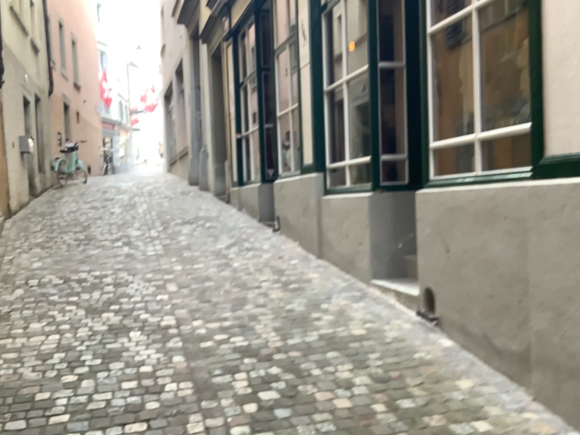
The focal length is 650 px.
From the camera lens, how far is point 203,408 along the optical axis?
314 cm

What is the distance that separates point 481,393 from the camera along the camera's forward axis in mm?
3283

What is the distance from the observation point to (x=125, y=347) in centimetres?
398

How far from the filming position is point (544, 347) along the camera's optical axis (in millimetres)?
3103

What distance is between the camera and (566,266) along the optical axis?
2.96 m

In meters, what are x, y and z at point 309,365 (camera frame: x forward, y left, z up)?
(3.64, -0.11, -0.83)

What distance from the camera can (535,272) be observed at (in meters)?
3.17

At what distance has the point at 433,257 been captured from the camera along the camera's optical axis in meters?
4.25

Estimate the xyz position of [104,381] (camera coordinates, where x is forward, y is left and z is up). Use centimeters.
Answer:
(347, 101, -88)

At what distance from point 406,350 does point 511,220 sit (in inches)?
39.7

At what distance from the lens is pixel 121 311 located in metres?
4.75

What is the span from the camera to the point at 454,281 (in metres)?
3.98

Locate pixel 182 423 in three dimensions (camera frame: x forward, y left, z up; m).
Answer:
(2.99, 0.50, -0.96)
